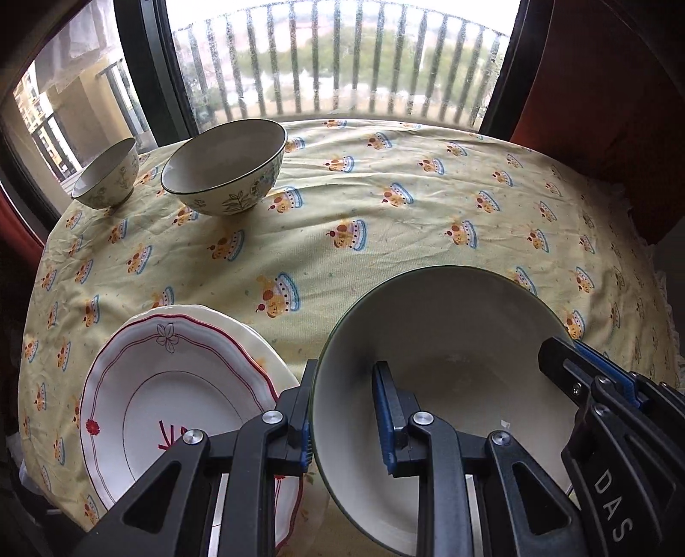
Range to the surface at (x=385, y=378)? A rough figure will do. -> approximately 0.10 meters
In this picture, how far from the camera is the surface at (x=464, y=225)? A rough figure will do. -> approximately 0.25 meters
How far would I have to move to get from the surface at (x=464, y=225) to the surface at (x=385, y=378) in a straight line? A rough figure will do. -> approximately 0.22 meters
Please determine whether the surface at (x=257, y=340) is closer to the camera than the surface at (x=496, y=137). Yes or no? -> yes
